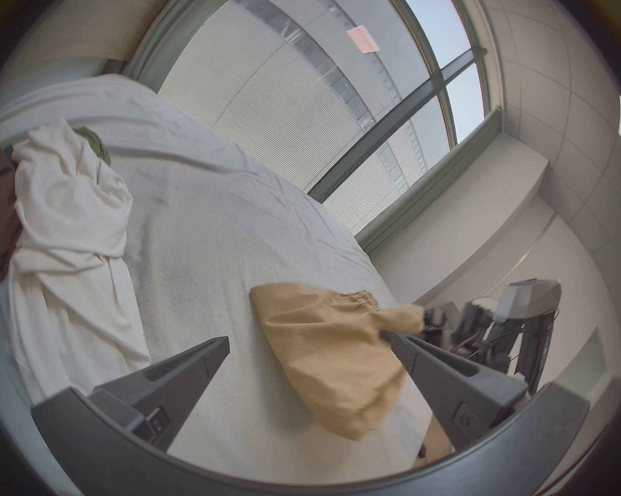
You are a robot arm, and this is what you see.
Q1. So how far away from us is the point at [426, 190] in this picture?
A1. The depth is 164.0 cm.

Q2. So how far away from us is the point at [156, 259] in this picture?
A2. The depth is 18.3 cm.

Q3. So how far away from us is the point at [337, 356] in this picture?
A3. The depth is 17.9 cm.

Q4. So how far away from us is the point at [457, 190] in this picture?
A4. The depth is 164.9 cm.

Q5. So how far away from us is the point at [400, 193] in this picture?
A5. The depth is 172.5 cm.

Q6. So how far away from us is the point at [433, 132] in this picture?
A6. The depth is 134.2 cm.

